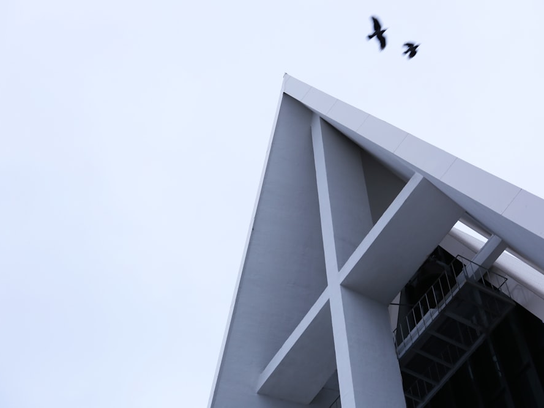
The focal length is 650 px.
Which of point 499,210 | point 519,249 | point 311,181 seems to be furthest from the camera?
point 311,181

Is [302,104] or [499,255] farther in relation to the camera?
[302,104]

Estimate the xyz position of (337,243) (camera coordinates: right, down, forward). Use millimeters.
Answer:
(1299, 788, 12927)

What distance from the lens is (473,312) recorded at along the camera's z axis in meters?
13.7

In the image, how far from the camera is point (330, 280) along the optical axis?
12.3 m

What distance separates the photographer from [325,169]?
14.6m

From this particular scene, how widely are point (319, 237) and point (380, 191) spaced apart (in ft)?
6.43

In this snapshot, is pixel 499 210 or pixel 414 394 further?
pixel 414 394

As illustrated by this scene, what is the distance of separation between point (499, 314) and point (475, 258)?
130cm

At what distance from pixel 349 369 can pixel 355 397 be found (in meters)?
0.53

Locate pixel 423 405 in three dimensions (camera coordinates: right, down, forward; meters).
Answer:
(3.43, 4.57, 14.78)

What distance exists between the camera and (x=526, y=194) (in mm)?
7898

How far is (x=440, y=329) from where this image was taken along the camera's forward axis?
13.5 m

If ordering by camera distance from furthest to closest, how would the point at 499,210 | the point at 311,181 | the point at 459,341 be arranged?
the point at 311,181, the point at 459,341, the point at 499,210

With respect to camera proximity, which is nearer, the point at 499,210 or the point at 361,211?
the point at 499,210

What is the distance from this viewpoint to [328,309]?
1224 centimetres

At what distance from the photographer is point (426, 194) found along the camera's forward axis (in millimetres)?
11194

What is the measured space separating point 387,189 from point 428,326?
14.0 feet

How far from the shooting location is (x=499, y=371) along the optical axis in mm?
14843

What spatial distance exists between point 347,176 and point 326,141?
108cm

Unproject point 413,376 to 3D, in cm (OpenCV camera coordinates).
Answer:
(310, 378, 1426)

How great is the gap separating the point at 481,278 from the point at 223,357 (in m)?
5.79

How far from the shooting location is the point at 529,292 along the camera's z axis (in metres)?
14.0
